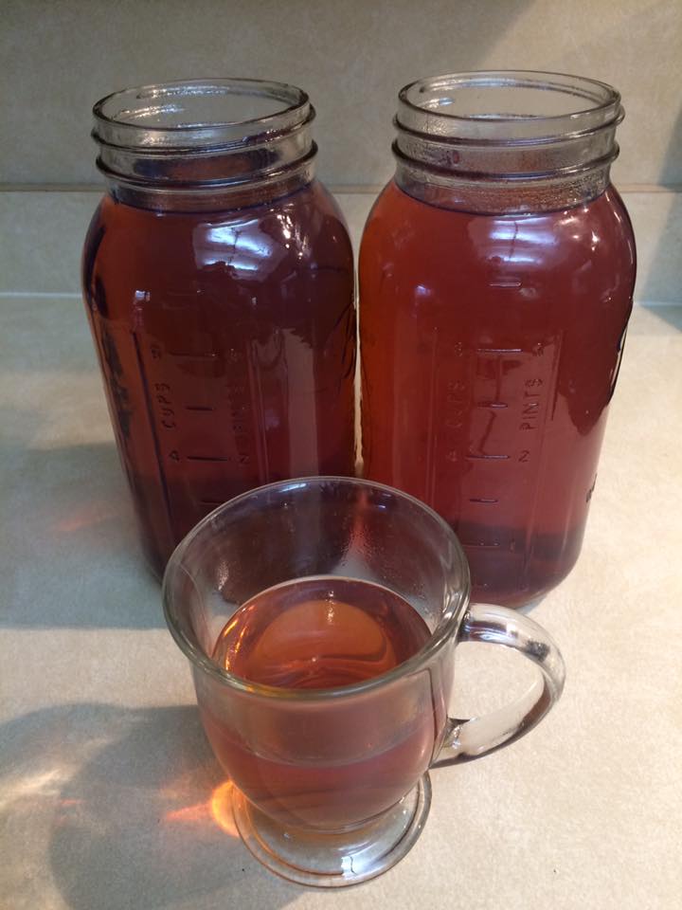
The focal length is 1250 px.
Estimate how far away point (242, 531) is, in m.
0.46
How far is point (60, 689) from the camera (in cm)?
50.2
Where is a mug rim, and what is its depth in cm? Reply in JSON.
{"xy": [323, 694], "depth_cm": 37.9}
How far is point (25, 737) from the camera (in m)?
0.48
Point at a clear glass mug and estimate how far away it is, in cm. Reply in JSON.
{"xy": [353, 733], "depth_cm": 39.8}
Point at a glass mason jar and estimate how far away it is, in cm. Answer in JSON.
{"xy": [496, 315], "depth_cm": 46.0}
